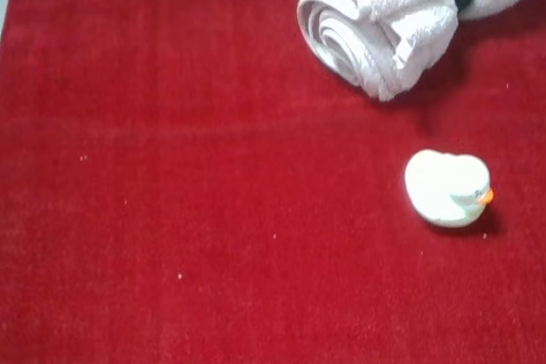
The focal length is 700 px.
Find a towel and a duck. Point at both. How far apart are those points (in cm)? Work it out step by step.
Towel: at (388, 24), depth ≈ 41.4 cm
Duck: at (448, 189), depth ≈ 39.6 cm
Difference in the image plane ≈ 10.3 cm
Depth difference = 41.4 - 39.6 = 1.8 cm
Straight-line distance = sqrt(difference in the image plane^2 + depth difference^2) = sqrt(10.3^2 + 1.8^2) = 10.5 cm
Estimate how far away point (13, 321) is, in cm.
39.3
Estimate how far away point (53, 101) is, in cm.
47.2
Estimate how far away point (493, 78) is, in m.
0.477
